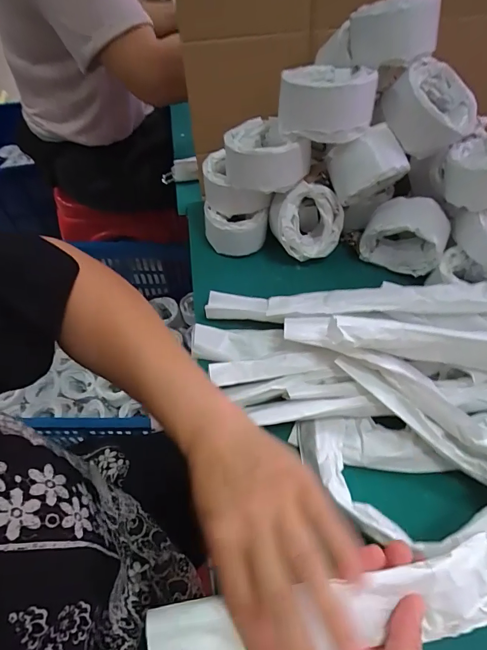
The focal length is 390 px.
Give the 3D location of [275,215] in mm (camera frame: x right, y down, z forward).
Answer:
(41, -141, 506)

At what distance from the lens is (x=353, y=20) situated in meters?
0.424

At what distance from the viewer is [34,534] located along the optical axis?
0.687 ft

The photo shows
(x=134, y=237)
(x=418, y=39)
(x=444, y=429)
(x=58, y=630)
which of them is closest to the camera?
(x=58, y=630)

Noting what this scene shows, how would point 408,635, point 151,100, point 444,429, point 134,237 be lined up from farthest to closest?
point 134,237, point 151,100, point 444,429, point 408,635

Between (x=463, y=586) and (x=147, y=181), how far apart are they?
0.925 meters

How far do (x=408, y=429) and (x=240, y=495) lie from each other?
23.6 centimetres

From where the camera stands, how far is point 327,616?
18.3cm

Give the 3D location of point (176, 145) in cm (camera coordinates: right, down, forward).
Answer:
(-13.7, -36.5, 80.0)

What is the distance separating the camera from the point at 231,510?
0.220 m

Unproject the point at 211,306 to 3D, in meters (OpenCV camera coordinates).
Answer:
(-0.038, -0.022, 0.470)

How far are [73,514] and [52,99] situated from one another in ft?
2.867

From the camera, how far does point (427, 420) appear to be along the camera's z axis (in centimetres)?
36.3

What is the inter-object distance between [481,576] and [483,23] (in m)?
0.718

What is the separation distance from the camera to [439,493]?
37.6cm

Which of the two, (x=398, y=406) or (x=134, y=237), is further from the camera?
(x=134, y=237)

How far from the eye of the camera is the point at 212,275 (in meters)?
0.575

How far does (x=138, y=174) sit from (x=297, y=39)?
0.495 metres

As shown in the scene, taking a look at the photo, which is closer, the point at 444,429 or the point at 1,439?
the point at 1,439

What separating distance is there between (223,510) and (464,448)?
10.64 inches

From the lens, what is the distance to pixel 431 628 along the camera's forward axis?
24.1 cm

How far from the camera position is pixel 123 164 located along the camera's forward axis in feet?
2.930

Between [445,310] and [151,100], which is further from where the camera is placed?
[151,100]
